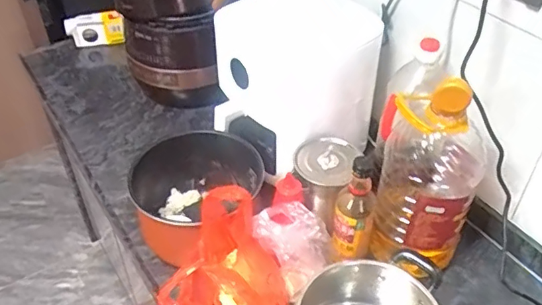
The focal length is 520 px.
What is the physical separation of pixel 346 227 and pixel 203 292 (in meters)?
0.257

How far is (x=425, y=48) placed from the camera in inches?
34.60

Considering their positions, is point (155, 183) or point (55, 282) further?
point (55, 282)

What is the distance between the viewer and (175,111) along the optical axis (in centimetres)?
135.4

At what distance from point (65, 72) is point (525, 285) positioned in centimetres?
134.4

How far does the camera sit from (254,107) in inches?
42.13

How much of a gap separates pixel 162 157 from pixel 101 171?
262mm

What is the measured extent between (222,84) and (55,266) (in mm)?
1398

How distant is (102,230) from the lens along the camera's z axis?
2174 millimetres

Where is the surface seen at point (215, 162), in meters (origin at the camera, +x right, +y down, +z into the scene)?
(-0.115, 0.020, 1.087)

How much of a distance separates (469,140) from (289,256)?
0.328 metres

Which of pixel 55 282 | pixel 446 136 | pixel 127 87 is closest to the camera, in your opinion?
pixel 446 136

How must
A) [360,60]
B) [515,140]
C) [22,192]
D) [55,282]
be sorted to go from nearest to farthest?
[515,140] → [360,60] → [55,282] → [22,192]

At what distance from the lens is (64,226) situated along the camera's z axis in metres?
2.199

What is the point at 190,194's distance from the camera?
1.089 meters

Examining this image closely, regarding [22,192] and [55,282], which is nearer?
[55,282]

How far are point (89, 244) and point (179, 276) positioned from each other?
166.7 centimetres

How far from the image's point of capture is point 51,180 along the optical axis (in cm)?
251.7

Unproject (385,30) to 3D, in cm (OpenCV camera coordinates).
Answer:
(22.4, -23.8, 102.6)

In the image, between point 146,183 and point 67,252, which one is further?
point 67,252

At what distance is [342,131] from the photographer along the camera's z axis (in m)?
1.053

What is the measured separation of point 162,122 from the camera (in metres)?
1.325

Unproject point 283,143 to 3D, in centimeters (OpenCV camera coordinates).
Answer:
(2.5, -1.8, 102.4)
